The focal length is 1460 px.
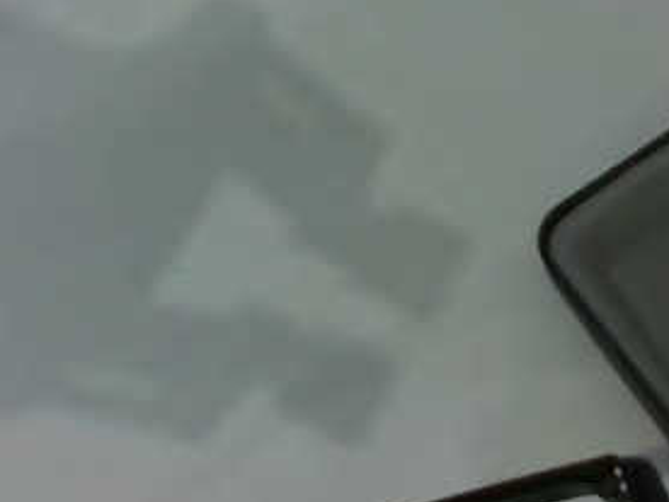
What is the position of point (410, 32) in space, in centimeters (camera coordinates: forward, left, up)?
(27.9, -1.5, 4.2)

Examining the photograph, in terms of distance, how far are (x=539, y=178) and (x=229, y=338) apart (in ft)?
0.206

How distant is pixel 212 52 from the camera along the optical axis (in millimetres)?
290

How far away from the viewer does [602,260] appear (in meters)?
0.247

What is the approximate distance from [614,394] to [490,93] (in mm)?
61

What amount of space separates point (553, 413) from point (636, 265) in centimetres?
2.8

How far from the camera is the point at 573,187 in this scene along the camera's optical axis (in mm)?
258

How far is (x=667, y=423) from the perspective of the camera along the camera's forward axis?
235 mm

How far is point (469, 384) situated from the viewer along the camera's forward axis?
25.1 cm

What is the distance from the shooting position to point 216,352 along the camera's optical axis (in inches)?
10.46

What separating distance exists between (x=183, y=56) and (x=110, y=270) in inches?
1.81

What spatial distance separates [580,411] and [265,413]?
5.5 cm

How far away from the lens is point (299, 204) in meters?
0.271

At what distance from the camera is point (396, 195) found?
26.7 centimetres

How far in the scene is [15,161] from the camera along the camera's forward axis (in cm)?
29.3

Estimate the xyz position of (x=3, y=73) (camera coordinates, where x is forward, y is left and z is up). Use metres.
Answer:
(0.302, 0.068, 0.036)

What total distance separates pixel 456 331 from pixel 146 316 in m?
0.059

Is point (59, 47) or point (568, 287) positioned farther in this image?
point (59, 47)

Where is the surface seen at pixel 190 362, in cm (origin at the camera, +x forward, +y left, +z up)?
(26.6, 2.6, -2.0)
